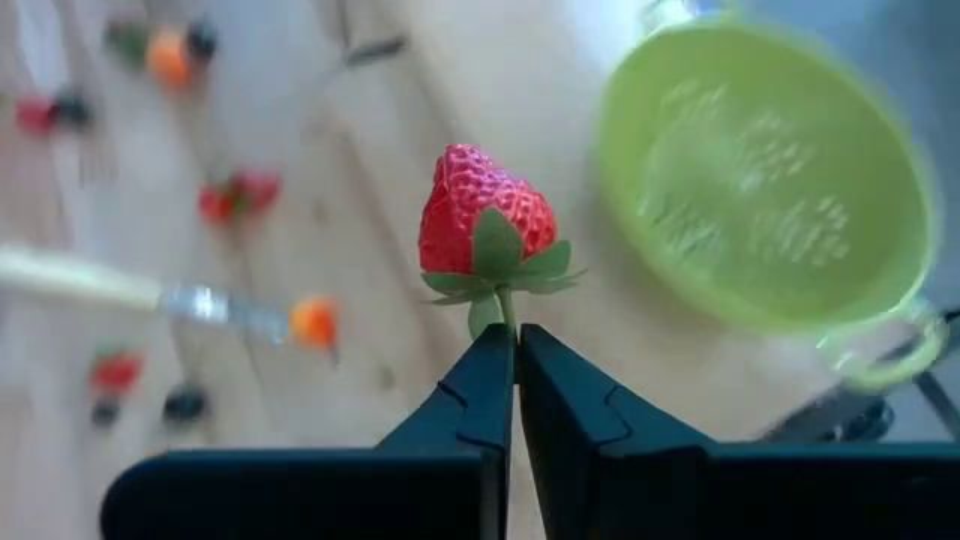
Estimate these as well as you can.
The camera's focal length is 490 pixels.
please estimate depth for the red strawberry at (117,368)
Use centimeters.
32.1 centimeters
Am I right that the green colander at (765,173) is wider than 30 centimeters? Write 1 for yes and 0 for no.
0
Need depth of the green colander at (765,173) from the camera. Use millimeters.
258 millimeters
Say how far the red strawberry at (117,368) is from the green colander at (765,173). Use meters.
0.415 meters
